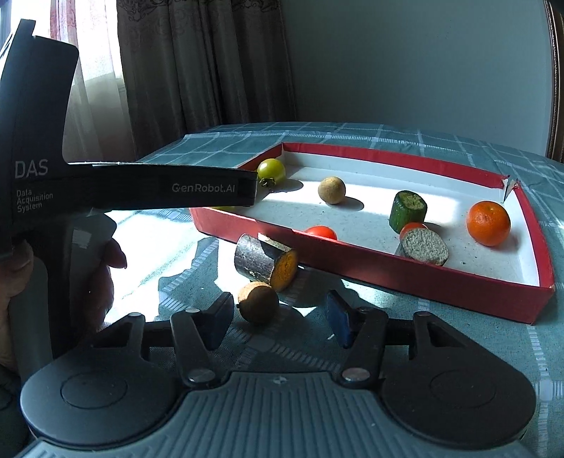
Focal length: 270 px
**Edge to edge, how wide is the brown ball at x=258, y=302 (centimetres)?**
2.6 cm

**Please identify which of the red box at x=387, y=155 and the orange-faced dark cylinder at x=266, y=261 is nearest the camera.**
The orange-faced dark cylinder

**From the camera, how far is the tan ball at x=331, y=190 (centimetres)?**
25.7 cm

